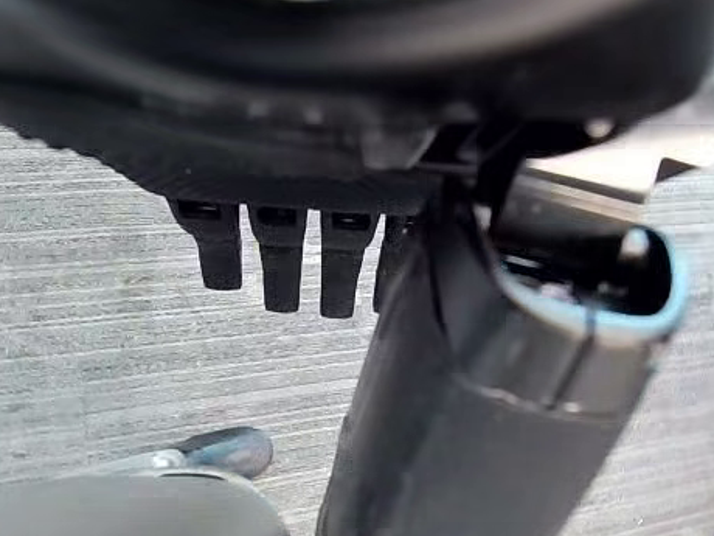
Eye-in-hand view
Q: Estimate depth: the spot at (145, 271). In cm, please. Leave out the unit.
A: 58.4
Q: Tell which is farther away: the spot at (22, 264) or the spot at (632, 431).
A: spot at (632, 431)
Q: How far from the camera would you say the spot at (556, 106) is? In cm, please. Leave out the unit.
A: 5.1
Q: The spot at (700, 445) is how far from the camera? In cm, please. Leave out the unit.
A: 73.8
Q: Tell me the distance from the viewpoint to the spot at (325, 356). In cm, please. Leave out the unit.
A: 61.2
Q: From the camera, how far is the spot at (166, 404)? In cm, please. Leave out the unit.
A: 55.1
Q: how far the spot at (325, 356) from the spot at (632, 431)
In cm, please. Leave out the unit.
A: 49.1
